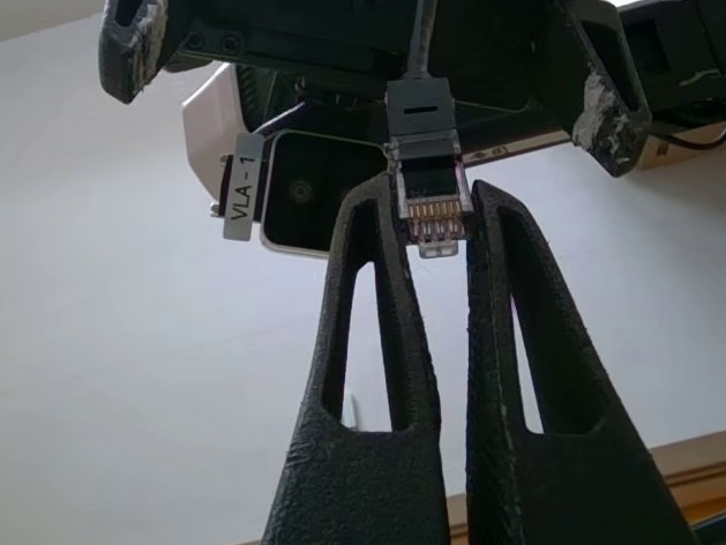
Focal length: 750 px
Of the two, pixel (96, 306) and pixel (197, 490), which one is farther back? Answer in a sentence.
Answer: Pixel (96, 306) is deeper.
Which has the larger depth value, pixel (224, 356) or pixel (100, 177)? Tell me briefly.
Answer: Probably pixel (100, 177).
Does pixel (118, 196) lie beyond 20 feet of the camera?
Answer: no
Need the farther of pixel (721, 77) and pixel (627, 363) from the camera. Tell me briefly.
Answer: Looks like pixel (627, 363).
